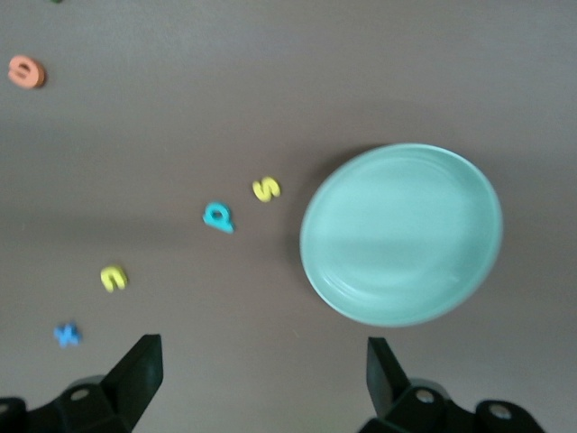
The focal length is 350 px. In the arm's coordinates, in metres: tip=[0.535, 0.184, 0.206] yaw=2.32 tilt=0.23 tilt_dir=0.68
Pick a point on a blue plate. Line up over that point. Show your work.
Blue plate: at (401, 230)
Where the gripper would land: (281, 207)
Error right in the image ~ 0.126 m
Error up in the image ~ -0.026 m
Image right, in the arm's axes = (cos(yaw), sin(yaw)) = (cos(2.32), sin(2.32)) = (-0.681, 0.732)
Image up, in the arm's axes = (-sin(yaw), cos(yaw)) = (-0.732, -0.681)
Move = error right * image right + error up * image up = 0.126 * (-0.681, 0.732) + (-0.026) * (-0.732, -0.681) = (-0.067, 0.110) m
Goal = tip + move = (0.535, 0.184) + (-0.067, 0.110) = (0.468, 0.294) m
Length of the move = sqrt((-0.067)**2 + 0.110**2) = 0.129 m
Already lined up (within 0.02 m)? 0.129 >= 0.02, so no
